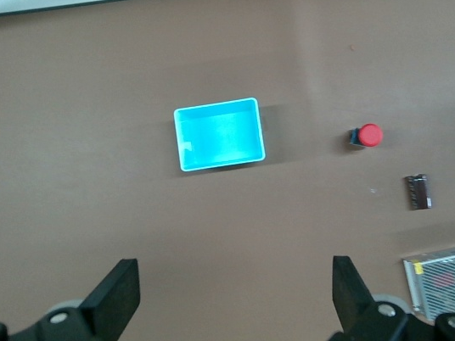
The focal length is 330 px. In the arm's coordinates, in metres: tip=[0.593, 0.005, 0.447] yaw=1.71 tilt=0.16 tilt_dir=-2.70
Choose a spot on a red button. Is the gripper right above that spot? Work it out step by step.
Red button: pixel (371, 135)
Spot straight below the gripper: (265, 189)
Offset right in the image ≈ 0.179 m
Offset up in the image ≈ 0.091 m
Image right, in the arm's axes = (cos(yaw), sin(yaw)) = (cos(1.71), sin(1.71)) = (-0.139, 0.990)
Image up, in the arm's axes = (-sin(yaw), cos(yaw)) = (-0.990, -0.139)
Move = offset right × image right + offset up × image up = 0.179 × (-0.139, 0.990) + 0.091 × (-0.990, -0.139) = (-0.115, 0.165) m
Target = tip + move = (0.593, 0.005) + (-0.115, 0.165) = (0.478, 0.170) m
Length of the move = √((-0.115)² + 0.165²) = 0.201 m
Lined up (within 0.02 m)? 0.201 ≥ 0.02, so no
